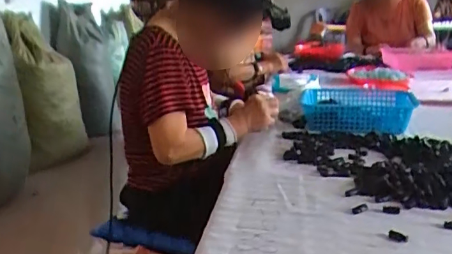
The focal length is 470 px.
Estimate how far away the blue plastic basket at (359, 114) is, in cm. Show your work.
Endpoints: (300, 101), (418, 105)
Actual span ≈ 32.2 cm
Apparent span = √((418 − 300)² + (105 − 101)²) = 118 px
Distance = focal length × actual span ÷ apparent span = 470 × 32.2 ÷ 118 = 128.3 cm
